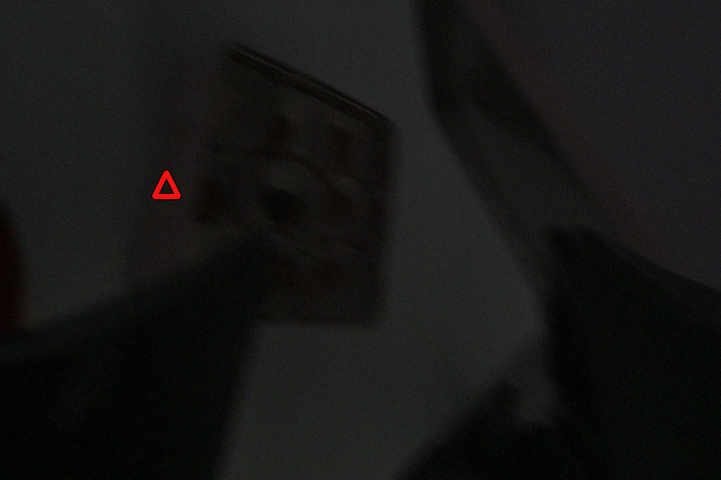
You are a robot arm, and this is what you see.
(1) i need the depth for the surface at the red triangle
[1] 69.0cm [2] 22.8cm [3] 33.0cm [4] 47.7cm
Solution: 3
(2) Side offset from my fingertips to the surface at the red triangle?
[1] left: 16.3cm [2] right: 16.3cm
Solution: 1
